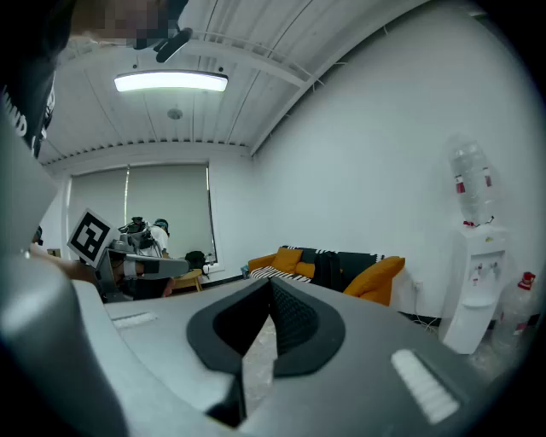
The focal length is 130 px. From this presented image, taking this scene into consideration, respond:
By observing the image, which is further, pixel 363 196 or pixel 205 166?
pixel 205 166

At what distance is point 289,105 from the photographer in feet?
5.148

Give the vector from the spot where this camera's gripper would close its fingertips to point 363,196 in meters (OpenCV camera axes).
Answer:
(0.897, -0.217, 0.970)

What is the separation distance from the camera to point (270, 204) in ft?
8.096

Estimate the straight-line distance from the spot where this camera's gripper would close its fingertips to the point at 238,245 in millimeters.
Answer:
2555

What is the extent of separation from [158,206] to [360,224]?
316.2 centimetres

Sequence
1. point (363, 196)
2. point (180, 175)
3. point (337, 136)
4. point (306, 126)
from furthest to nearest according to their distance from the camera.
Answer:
1. point (180, 175)
2. point (306, 126)
3. point (337, 136)
4. point (363, 196)

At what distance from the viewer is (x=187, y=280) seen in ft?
5.303

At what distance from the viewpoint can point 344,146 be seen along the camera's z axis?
1175mm

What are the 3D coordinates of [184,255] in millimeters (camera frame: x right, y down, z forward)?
(-1659, 813, 2184)

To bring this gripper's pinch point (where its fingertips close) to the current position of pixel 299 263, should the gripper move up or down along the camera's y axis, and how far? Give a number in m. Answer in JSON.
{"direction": "down", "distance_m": 0.618}

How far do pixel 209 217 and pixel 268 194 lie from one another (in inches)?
50.70

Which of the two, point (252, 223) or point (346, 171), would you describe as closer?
point (346, 171)

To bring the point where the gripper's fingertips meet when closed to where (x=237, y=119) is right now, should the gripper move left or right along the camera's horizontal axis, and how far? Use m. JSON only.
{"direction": "left", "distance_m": 0.562}

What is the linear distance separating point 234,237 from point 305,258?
57.80 inches

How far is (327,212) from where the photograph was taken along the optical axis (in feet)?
4.738

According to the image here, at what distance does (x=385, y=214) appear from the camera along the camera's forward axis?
90.5cm

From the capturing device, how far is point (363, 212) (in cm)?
108.6

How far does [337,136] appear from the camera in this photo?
122.5 centimetres

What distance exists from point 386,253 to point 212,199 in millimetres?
2698

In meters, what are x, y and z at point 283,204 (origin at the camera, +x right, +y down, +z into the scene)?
(0.226, -0.157, 2.123)

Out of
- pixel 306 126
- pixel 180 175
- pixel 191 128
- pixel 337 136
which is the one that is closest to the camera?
pixel 337 136

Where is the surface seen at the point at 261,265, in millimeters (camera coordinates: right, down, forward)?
(-133, 808, 1921)

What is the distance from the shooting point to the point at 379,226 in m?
0.954

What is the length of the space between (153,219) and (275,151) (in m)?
2.642

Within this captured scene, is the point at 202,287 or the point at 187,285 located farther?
the point at 202,287

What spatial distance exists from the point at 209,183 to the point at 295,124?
1893mm
